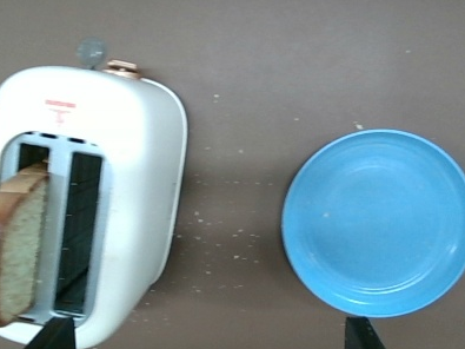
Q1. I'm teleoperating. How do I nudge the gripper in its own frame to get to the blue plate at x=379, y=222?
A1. 158 mm right, 39 mm down, 322 mm forward

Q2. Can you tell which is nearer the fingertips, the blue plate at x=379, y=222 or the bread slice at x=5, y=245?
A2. the bread slice

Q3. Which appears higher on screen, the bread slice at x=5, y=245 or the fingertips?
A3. the bread slice at x=5, y=245

